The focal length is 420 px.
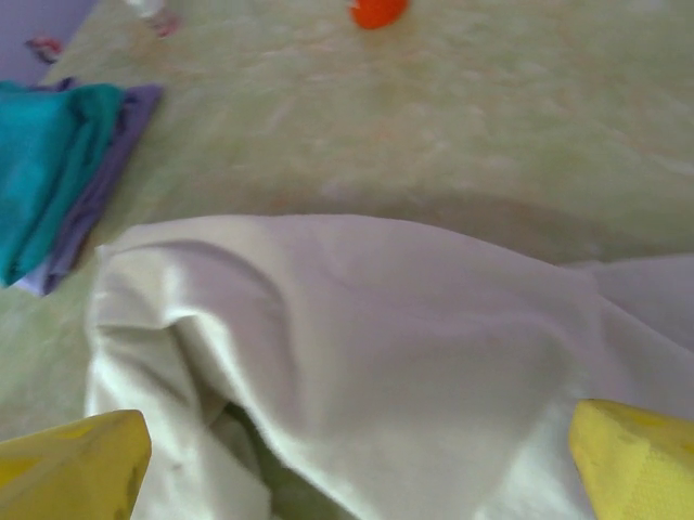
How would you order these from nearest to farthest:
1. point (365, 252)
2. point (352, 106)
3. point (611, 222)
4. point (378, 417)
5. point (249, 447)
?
point (378, 417), point (365, 252), point (611, 222), point (249, 447), point (352, 106)

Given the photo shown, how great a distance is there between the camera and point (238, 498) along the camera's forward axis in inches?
8.10

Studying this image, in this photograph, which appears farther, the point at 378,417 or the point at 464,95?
the point at 464,95

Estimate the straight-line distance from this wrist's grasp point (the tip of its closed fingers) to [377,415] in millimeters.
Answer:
73

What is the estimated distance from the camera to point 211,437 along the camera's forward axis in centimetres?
20.2

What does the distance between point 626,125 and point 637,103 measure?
0.055 feet

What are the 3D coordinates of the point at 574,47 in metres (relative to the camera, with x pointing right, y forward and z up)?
(0.155, 0.289, 0.148)

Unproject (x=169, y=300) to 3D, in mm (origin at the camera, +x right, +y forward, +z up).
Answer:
(-79, 185, -18)

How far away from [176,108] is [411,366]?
374 mm

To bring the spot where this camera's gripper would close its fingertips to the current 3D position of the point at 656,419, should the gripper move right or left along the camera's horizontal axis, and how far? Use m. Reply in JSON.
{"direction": "right", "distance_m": 0.056}

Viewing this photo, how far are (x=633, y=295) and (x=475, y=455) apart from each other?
13.2 cm

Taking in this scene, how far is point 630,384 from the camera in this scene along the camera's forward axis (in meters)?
0.196

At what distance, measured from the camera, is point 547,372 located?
16.4 cm

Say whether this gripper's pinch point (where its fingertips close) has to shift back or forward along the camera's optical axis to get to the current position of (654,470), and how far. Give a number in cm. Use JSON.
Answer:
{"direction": "back", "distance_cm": 2.4}

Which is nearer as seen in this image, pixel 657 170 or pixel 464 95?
pixel 657 170

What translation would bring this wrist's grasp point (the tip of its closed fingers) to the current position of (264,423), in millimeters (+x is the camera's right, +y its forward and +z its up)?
(-33, 61, -23)

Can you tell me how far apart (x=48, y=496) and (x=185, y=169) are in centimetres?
35.1

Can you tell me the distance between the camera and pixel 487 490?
16.3cm

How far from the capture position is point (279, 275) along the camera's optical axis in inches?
7.23

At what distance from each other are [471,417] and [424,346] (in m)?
0.032

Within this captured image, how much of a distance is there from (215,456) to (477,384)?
12.7cm

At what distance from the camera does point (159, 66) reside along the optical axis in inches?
17.98

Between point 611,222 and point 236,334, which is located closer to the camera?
point 236,334

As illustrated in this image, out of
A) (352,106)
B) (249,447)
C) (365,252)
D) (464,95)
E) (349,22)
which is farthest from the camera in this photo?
(349,22)

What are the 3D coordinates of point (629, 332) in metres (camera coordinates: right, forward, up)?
(0.138, 0.206, -0.035)

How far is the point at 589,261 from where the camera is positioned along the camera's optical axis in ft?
0.775

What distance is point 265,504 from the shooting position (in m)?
0.233
